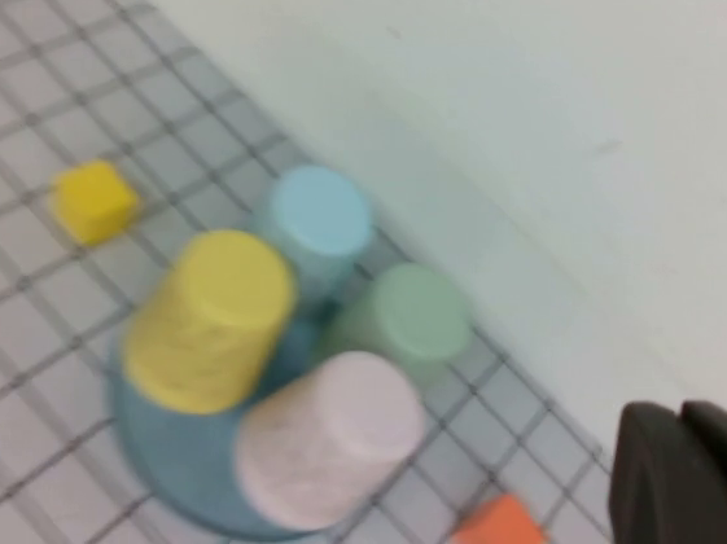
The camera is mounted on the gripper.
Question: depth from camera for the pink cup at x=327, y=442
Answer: 375 millimetres

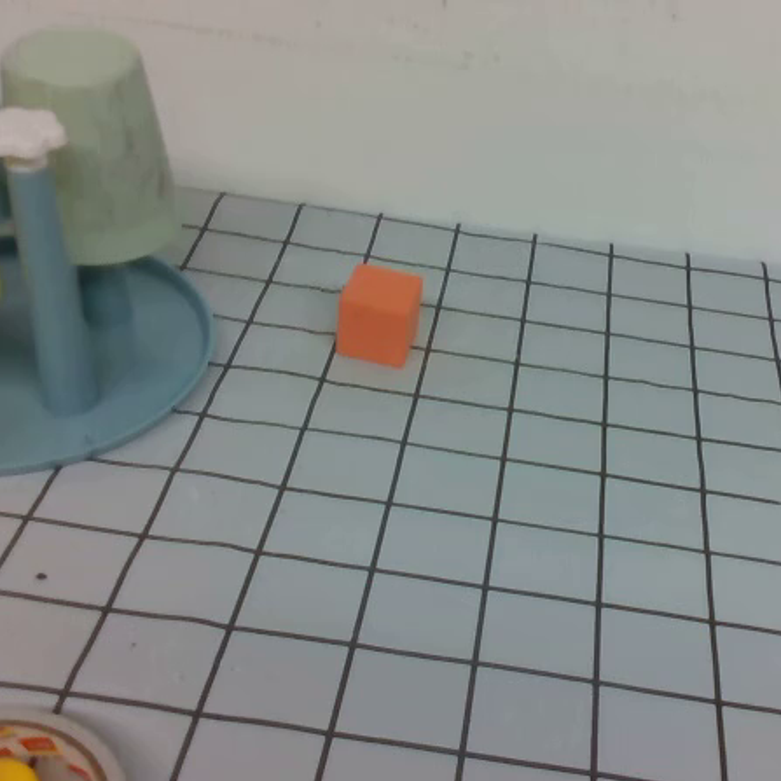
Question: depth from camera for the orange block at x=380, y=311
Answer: 543 millimetres

